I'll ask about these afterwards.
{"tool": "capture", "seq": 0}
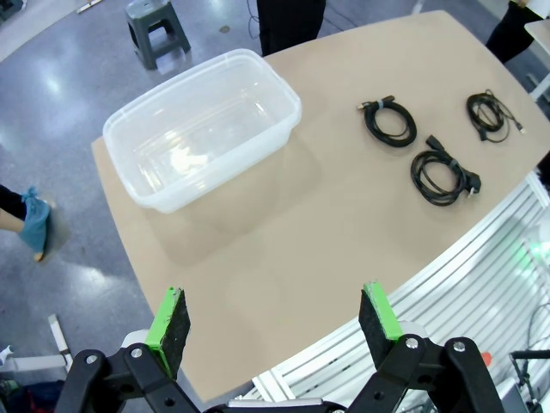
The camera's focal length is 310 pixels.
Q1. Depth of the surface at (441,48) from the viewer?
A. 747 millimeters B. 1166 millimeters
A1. A. 747 millimeters

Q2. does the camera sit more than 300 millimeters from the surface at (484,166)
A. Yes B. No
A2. A. Yes

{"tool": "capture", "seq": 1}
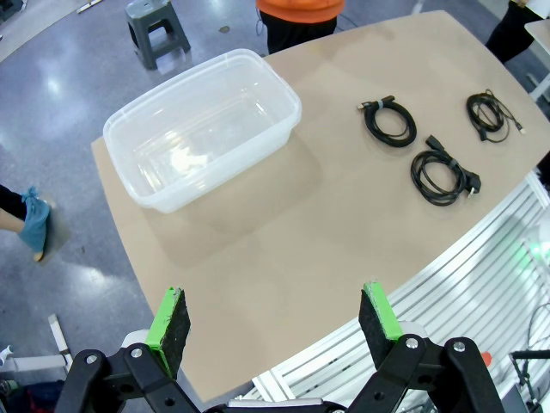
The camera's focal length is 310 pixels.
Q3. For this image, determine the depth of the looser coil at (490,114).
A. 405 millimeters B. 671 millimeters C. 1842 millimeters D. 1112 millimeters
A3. B. 671 millimeters

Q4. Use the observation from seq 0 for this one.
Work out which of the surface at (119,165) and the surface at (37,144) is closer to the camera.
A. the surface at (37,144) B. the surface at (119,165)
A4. B. the surface at (119,165)

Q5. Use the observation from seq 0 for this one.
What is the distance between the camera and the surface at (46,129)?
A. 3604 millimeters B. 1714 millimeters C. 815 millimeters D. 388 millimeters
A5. B. 1714 millimeters

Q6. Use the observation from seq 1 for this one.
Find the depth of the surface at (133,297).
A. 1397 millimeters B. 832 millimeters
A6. A. 1397 millimeters

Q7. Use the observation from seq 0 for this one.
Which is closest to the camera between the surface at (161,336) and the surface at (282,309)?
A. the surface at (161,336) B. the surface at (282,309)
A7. A. the surface at (161,336)

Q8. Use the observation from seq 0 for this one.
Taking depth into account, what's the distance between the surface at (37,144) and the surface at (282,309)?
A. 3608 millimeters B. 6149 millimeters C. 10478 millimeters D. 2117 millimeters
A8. D. 2117 millimeters

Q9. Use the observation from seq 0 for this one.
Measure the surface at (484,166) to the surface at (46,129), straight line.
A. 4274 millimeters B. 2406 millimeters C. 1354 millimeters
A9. B. 2406 millimeters

